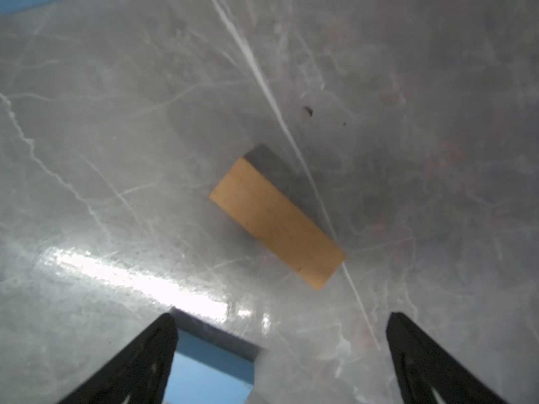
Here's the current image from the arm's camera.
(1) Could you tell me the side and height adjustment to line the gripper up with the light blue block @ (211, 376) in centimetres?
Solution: left by 3.7 cm / down by 4.9 cm
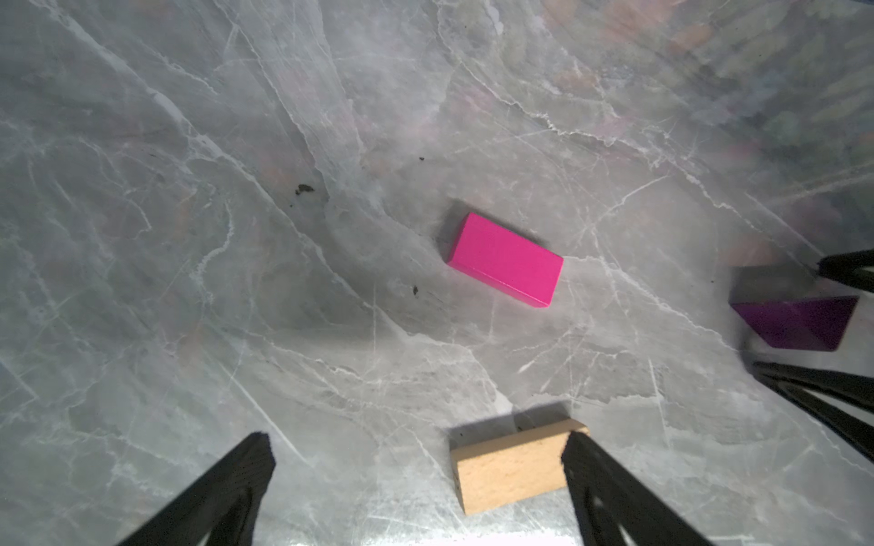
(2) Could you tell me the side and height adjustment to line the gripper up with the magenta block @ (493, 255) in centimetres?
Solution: right by 3.7 cm / up by 2.1 cm
